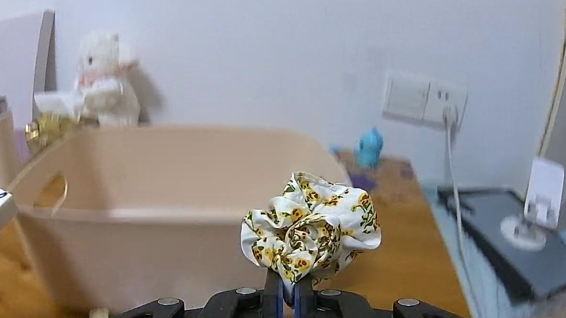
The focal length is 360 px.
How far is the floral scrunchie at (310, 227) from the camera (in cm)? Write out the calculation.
Physical size ≈ 5.3 cm
Edges: (254, 263), (364, 190)
Apparent size = √((364 − 254)² + (263 − 190)²) = 132 px
Depth = focal length × physical size ÷ apparent size = 360 × 5.3 ÷ 132 = 14.5 cm
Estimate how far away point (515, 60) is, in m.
0.59
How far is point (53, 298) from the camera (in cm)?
25.8
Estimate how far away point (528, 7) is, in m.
0.54
